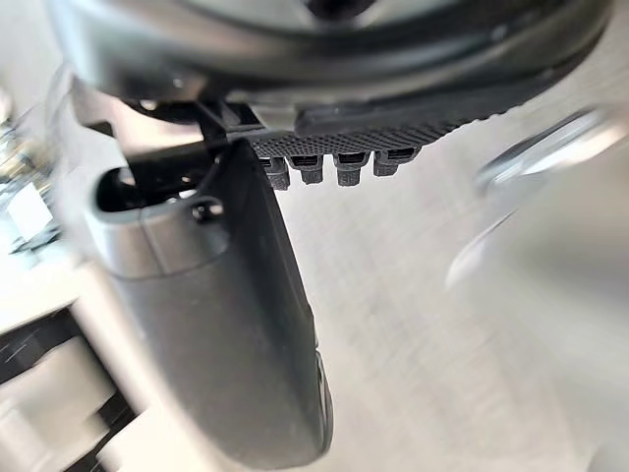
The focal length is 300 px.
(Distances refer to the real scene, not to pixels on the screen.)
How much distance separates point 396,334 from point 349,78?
81.9cm

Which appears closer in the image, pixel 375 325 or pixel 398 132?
pixel 398 132

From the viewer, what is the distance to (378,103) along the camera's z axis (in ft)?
0.221

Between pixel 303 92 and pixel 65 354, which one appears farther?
pixel 65 354

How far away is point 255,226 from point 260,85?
0.028 m

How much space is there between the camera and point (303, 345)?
74mm

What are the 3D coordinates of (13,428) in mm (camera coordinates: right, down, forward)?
(-843, 514, 784)

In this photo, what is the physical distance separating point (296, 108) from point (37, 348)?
123.5 centimetres

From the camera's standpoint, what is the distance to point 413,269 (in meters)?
0.730

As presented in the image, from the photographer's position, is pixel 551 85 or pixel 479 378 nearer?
pixel 551 85

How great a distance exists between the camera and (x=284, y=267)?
6.9cm

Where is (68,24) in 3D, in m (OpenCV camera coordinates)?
(-0.034, -0.029, 0.039)

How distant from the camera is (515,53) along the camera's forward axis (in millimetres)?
56

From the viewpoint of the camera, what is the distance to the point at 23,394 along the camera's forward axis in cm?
82.1

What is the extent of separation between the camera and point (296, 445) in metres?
0.080

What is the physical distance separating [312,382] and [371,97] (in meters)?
0.071

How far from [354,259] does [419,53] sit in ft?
2.450

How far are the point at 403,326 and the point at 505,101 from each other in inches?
30.90

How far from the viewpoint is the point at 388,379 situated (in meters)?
0.857

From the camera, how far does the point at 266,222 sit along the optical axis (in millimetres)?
65

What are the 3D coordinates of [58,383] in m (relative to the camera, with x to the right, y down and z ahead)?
(-0.792, 0.429, 0.889)

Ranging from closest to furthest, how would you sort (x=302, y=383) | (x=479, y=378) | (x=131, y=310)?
(x=131, y=310) → (x=302, y=383) → (x=479, y=378)

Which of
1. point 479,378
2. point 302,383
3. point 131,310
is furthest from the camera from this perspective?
point 479,378
